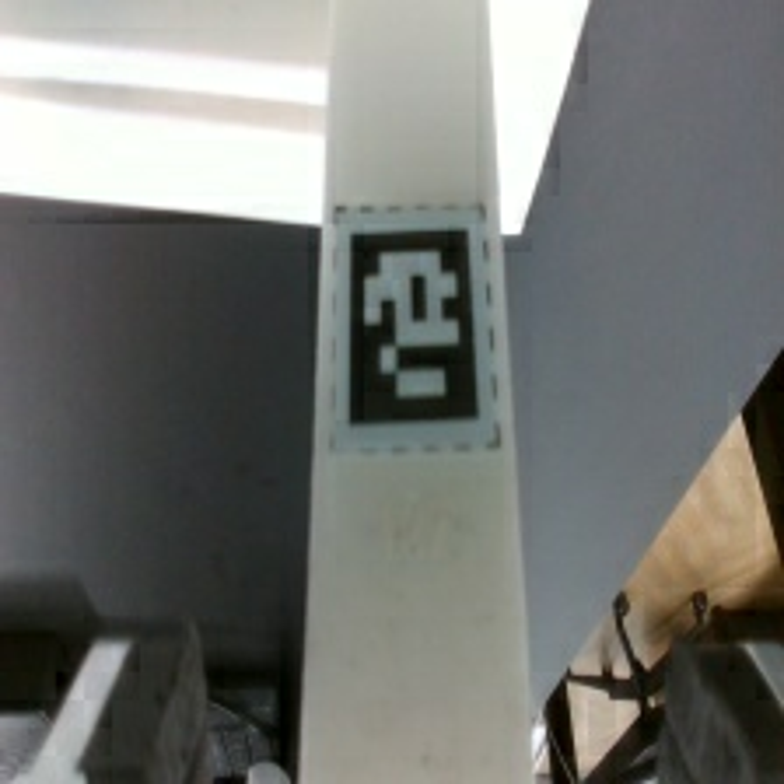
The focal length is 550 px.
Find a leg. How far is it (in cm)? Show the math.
Pixel: (414, 526)
Opposite edges: (316, 392), (509, 392)
Span in the image = 509 - 316 = 193 px
Physical span ~ 3.2 cm
Distance from the camera = focal length * physical span / span in the image = 550 * 3.2 / 193 = 9.1 cm
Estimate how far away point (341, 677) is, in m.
0.080
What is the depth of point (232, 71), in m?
0.151
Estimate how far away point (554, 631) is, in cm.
43.8
